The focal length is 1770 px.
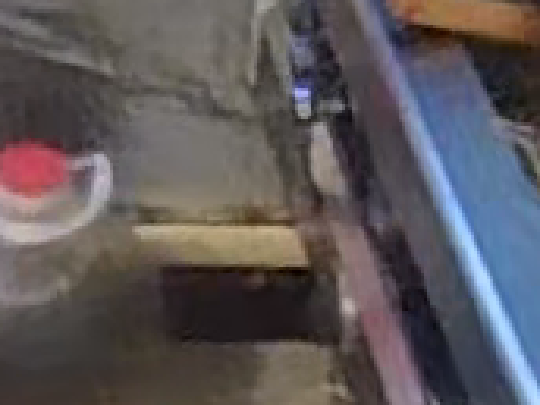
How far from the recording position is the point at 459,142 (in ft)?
3.97

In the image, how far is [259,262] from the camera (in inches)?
81.82

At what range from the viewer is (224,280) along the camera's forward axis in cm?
218.0

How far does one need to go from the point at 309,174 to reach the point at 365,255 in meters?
0.15

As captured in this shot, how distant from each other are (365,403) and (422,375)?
12.1 cm

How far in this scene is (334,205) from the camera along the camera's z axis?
1.59 metres

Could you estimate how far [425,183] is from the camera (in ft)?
3.95

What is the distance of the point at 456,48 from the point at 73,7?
77.8cm

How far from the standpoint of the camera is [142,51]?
203.0 cm

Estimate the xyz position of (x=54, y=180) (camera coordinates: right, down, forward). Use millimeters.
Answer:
(-201, -20, 1659)

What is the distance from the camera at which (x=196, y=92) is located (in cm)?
206.4

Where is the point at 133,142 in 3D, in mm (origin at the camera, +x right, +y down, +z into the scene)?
(-161, -70, 2098)

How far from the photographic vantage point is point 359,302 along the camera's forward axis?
4.868 feet

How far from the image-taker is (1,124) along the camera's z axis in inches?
80.77

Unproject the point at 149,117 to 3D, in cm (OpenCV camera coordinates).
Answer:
(-14.1, -9.9, 206.8)

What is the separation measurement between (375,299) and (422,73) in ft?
0.82
